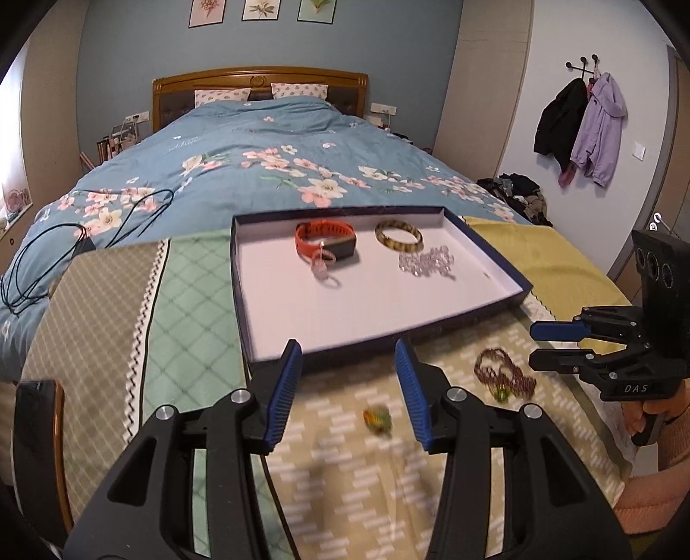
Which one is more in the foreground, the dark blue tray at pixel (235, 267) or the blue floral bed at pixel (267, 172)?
The dark blue tray.
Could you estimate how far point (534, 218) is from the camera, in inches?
55 in.
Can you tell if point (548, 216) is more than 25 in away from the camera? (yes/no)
Yes.
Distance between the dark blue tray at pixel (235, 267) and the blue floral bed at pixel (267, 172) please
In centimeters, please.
44 cm.
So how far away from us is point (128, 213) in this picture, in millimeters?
505 mm.
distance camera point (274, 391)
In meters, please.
0.08 m.
